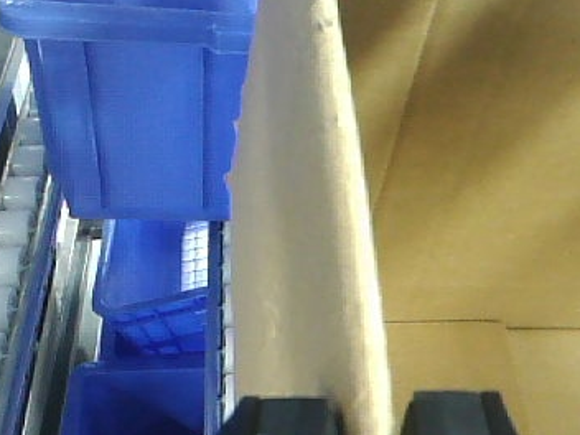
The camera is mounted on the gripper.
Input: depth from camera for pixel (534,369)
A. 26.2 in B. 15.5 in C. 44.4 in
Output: B
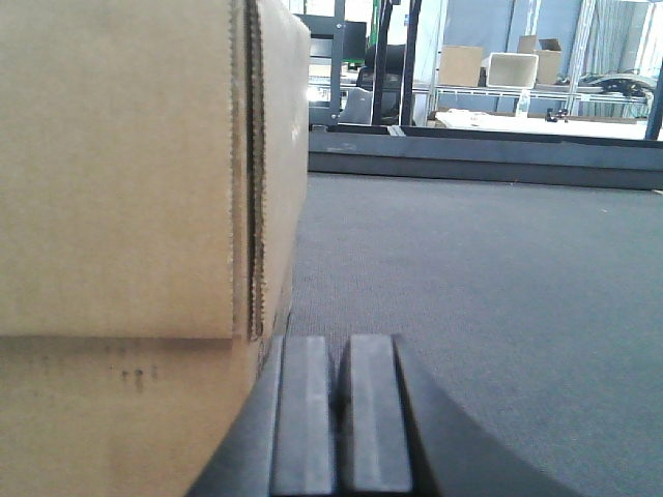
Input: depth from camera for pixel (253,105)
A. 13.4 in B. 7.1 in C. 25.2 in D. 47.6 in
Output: B
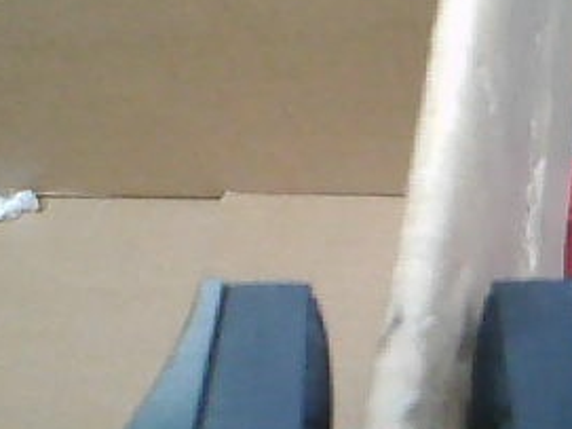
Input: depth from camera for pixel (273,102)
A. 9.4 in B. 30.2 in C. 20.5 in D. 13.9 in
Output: D
